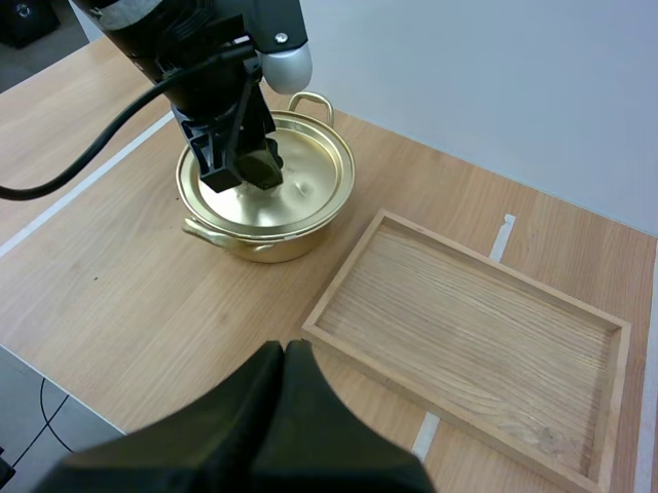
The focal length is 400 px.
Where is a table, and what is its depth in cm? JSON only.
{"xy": [124, 309], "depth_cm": 37.4}
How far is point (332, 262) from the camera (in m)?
0.415
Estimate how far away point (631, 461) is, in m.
0.322
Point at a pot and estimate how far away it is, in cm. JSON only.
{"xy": [269, 245], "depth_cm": 35.5}
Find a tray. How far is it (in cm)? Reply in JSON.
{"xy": [346, 269], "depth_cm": 38.3}
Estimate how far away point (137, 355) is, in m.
0.351
